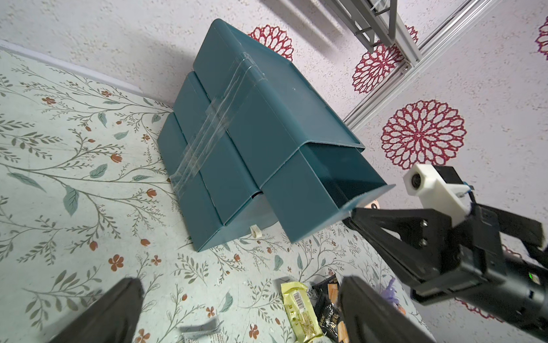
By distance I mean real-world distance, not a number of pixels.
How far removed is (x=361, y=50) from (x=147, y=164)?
2.065ft

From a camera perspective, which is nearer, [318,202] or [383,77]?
[318,202]

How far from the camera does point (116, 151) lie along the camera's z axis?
31.6 centimetres

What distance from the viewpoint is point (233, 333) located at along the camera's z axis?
28.3 cm

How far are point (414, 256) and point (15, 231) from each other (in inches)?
15.03

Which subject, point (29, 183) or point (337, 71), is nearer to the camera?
point (29, 183)

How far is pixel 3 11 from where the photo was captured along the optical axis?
283 millimetres

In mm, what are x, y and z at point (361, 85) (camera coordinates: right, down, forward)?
(283, -267, 765)

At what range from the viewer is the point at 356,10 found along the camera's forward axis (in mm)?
420

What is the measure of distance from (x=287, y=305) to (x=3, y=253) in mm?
349

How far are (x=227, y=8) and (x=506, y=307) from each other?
53.0 centimetres

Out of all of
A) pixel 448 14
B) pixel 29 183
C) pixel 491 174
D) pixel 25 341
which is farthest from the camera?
pixel 448 14

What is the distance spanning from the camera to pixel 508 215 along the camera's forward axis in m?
0.252

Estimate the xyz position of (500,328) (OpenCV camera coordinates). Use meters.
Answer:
(0.516, 0.336, 0.596)

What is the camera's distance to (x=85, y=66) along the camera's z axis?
38.1 centimetres

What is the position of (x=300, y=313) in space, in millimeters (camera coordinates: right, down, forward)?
(38, 204, 356)

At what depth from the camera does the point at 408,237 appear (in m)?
0.247

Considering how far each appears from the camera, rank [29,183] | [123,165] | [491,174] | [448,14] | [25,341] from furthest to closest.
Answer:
1. [448,14]
2. [491,174]
3. [123,165]
4. [29,183]
5. [25,341]

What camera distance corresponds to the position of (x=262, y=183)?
0.235 metres

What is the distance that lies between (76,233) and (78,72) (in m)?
0.301

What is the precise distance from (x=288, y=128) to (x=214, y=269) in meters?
0.221

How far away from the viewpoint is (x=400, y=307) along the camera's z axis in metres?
0.550

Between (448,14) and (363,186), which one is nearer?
(363,186)
